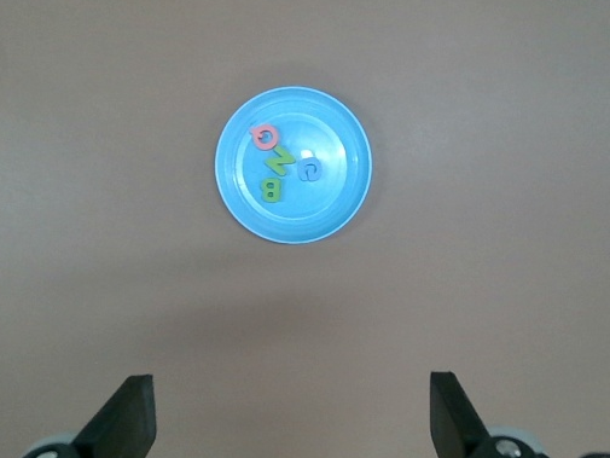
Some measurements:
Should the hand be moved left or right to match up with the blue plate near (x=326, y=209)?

Right

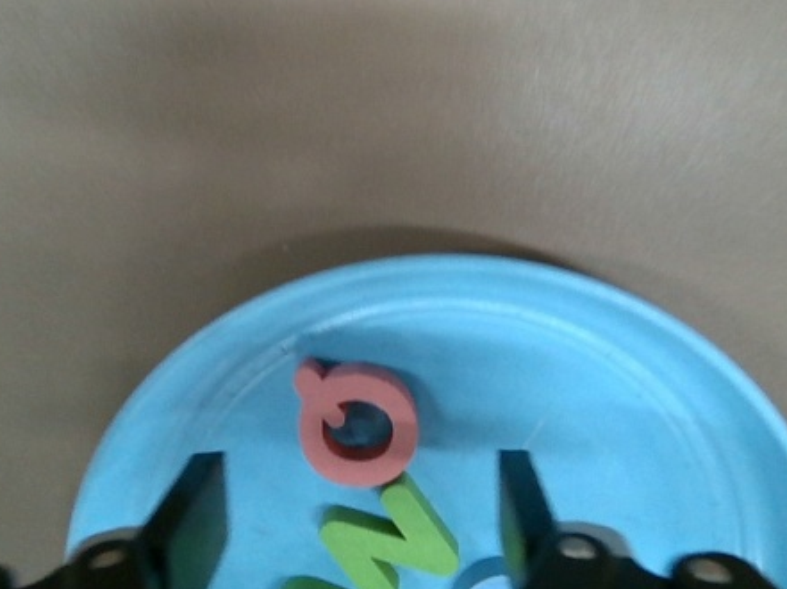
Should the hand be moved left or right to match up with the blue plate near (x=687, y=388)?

Right

